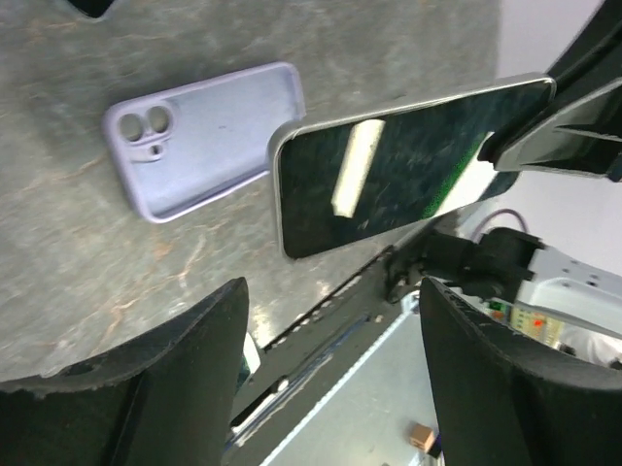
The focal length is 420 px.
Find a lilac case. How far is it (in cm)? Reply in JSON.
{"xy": [188, 133], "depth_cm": 27.4}
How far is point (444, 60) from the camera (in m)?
0.54
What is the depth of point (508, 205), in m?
0.83
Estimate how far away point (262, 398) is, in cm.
39.9
